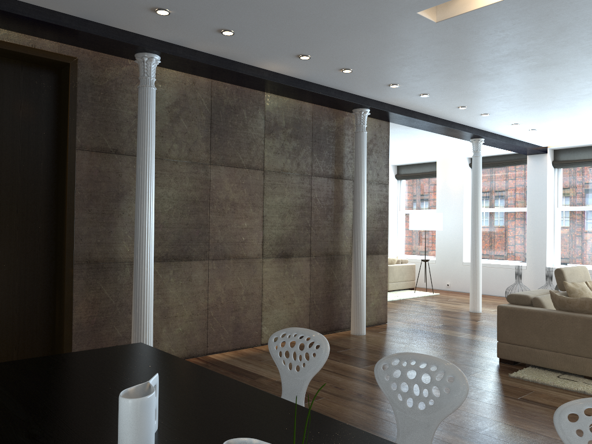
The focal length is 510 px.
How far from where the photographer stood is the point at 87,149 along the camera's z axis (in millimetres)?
4549

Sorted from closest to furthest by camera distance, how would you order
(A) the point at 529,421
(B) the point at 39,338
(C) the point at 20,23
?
(A) the point at 529,421, (C) the point at 20,23, (B) the point at 39,338

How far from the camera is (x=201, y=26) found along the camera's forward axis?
4.23 meters

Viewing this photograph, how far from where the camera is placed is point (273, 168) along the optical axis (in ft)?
19.6

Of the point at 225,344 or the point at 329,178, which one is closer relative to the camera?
the point at 225,344

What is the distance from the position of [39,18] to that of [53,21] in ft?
0.34

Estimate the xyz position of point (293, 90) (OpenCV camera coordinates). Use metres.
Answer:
(-0.03, -1.48, 5.75)

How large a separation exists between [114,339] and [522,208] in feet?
29.0

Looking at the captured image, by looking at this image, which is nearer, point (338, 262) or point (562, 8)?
point (562, 8)

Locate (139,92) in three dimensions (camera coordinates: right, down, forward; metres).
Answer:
(-1.41, -1.17, 4.63)

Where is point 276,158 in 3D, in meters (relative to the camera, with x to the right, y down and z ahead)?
(-0.23, -0.74, 5.99)

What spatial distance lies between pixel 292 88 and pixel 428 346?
131 inches

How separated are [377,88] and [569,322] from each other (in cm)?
320

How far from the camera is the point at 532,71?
17.3ft

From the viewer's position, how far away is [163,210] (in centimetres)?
504

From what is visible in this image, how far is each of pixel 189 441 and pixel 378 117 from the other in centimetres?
613

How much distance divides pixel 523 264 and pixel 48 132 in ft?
30.7

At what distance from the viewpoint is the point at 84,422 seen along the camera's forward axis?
1.57 m

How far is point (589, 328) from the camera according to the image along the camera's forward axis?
4.62 m

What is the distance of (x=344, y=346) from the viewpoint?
5881 mm

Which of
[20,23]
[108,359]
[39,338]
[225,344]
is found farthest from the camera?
[225,344]

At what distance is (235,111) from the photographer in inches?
221

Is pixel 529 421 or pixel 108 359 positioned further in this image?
pixel 529 421
